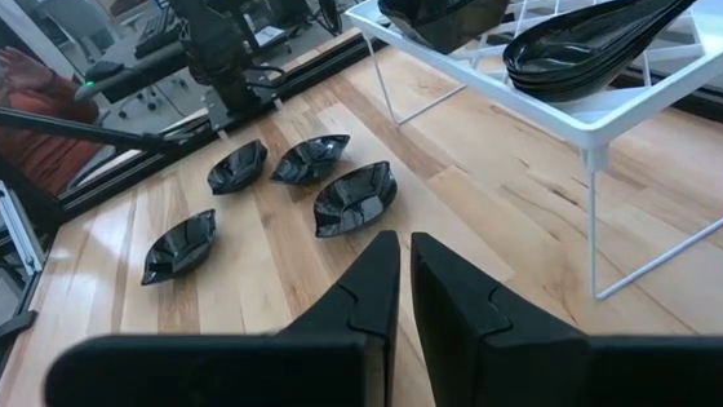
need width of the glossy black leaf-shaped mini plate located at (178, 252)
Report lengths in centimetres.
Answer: Approximately 9.0cm.
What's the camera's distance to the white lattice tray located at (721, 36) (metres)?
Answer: Approximately 0.219m.
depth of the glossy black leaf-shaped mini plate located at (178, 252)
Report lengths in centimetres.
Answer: Approximately 46.6cm.
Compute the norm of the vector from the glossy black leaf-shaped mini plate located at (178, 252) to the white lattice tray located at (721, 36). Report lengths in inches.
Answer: Approximately 19.4in.
